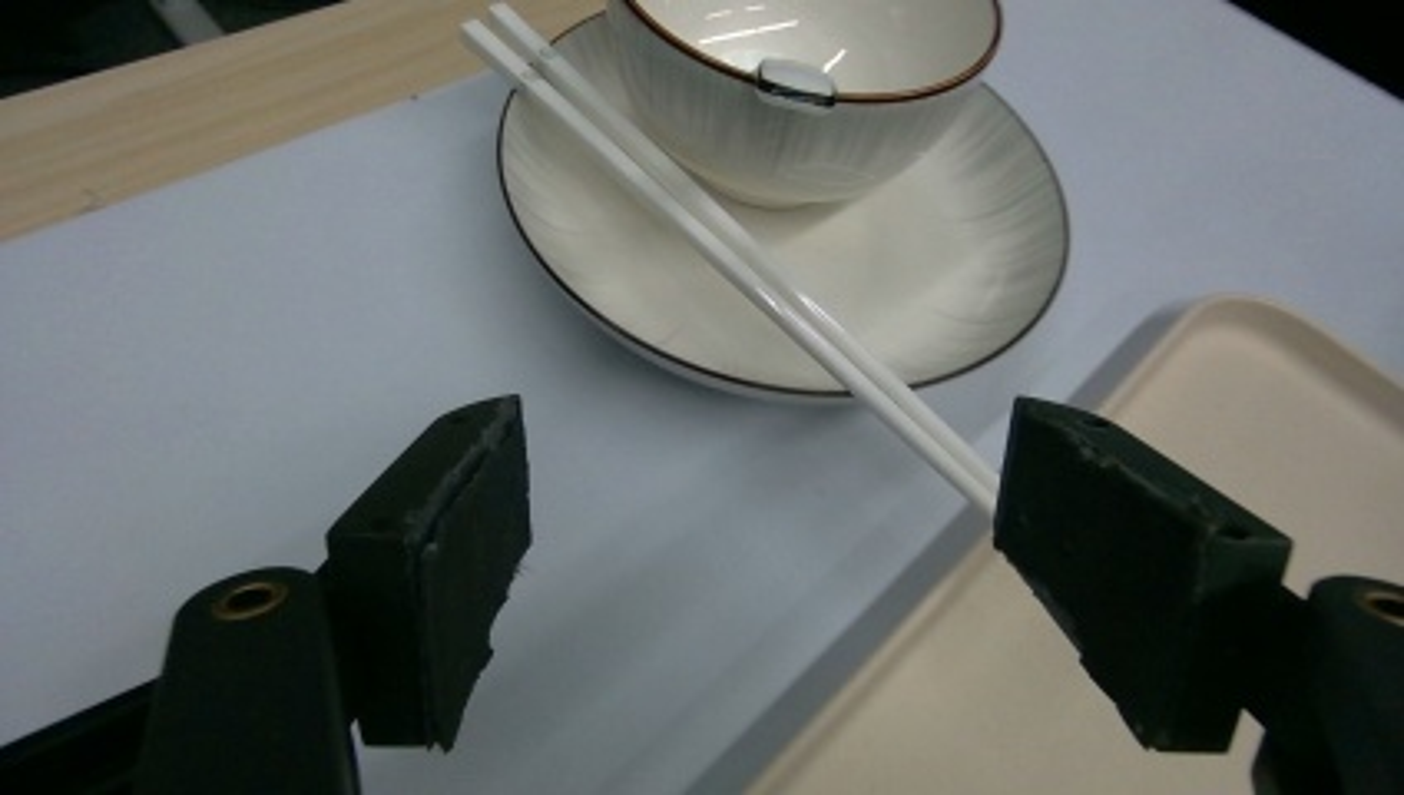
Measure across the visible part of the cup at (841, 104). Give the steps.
Actual size ≈ 8.9 cm
Opposite edges: (634, 104), (958, 104)
Apparent size = 958 - 634 = 324 px
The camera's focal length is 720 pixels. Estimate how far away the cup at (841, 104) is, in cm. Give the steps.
Depth = focal length × actual size / apparent size = 720 × 8.9 / 324 = 19.8 cm
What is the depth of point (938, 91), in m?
0.18
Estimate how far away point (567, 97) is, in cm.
23.2
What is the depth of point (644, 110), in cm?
20.7
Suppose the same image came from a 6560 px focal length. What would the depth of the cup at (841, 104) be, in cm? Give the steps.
Depth = focal length × actual size / apparent size = 6560 × 8.9 / 324 = 180.2 cm
